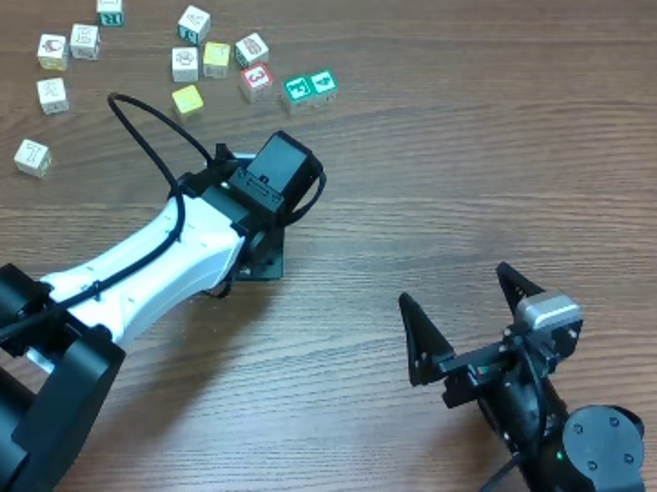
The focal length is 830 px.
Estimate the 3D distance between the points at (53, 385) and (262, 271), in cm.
38.2
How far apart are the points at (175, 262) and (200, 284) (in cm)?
5.6
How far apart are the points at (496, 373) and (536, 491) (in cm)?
9.6
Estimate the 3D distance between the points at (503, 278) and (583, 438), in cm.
20.1
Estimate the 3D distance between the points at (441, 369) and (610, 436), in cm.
13.5
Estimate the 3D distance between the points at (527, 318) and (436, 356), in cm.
13.2
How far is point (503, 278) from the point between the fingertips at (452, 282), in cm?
5.0
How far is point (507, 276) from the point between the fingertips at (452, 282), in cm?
5.0
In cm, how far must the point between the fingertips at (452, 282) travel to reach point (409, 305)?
5.4
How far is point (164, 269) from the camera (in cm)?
54.5
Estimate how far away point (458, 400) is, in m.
0.70
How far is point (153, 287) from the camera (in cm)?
52.8
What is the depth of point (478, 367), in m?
0.68
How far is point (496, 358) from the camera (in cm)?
68.2
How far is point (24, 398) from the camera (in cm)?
49.5
